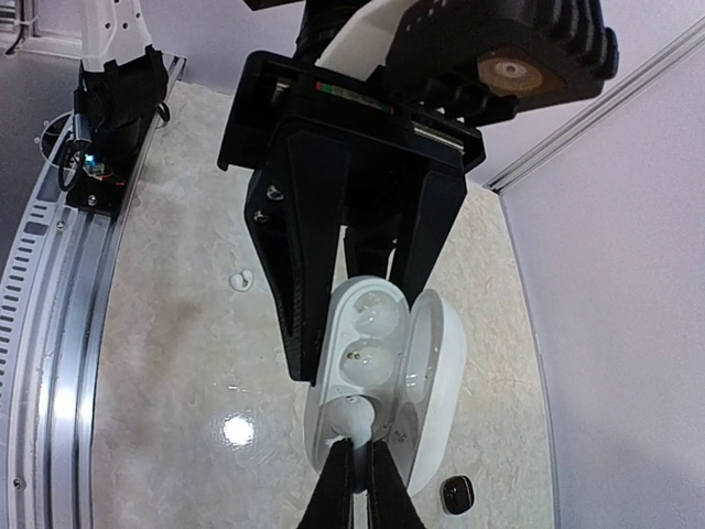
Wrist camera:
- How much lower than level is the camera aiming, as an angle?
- ~50°.
